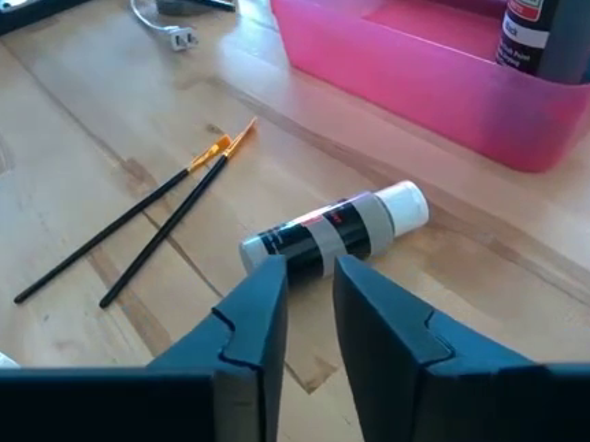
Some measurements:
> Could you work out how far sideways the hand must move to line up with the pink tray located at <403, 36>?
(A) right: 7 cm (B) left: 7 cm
A
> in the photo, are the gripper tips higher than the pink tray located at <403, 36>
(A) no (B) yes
A
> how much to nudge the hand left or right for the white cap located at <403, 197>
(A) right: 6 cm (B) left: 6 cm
A
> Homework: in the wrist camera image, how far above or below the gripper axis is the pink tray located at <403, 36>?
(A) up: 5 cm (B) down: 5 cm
A
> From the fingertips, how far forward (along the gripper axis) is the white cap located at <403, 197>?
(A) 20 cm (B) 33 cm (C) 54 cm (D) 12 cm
D
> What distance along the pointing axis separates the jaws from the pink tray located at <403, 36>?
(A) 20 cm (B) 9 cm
A
